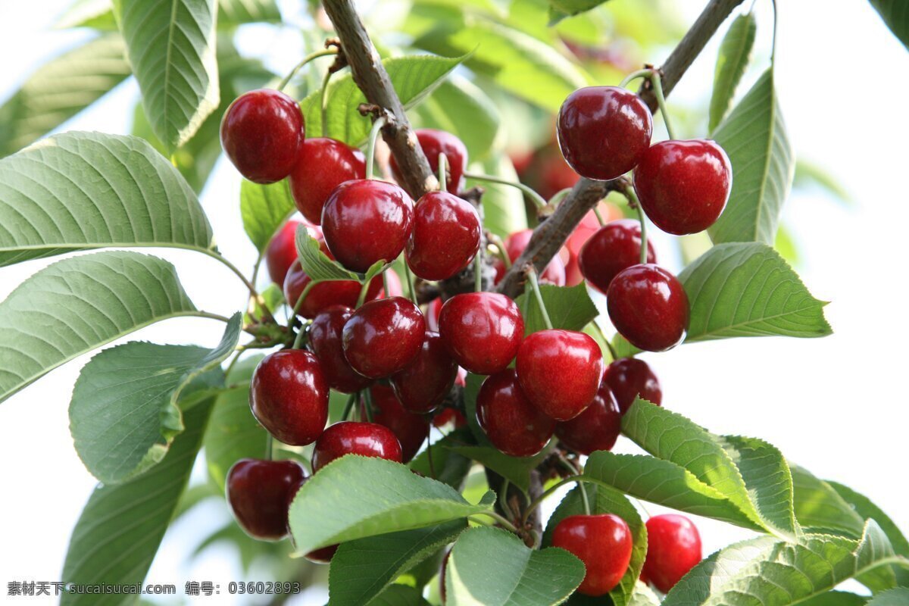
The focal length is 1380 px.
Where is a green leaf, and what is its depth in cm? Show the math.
Location: (370, 502)
Opposite edges: (290, 510), (491, 493)
Span in pixels = sqrt((491 - 290)**2 + (510 - 493)**2) = 202 px
Physical span ~ 4.4 cm
Distance from the camera = focal length * physical span / span in pixels = 1380 * 4.4 / 202 = 30.1 cm
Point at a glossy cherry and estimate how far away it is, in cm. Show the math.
Location: (683, 185)
Opposite edges: (646, 213), (726, 153)
Span in pixels = sqrt((726 - 646)**2 + (213 - 153)**2) = 100 px
Physical span ~ 2.5 cm
Distance from the camera = focal length * physical span / span in pixels = 1380 * 2.5 / 100 = 34.5 cm
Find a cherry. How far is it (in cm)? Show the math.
Location: (604, 131)
Opposite edges: (562, 154), (647, 108)
Span in pixels = sqrt((647 - 562)**2 + (154 - 108)**2) = 97 px
Physical span ~ 2.4 cm
Distance from the camera = focal length * physical span / span in pixels = 1380 * 2.4 / 97 = 34.1 cm
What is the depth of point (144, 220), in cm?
37.7
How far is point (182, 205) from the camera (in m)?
0.384
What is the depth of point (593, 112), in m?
0.346
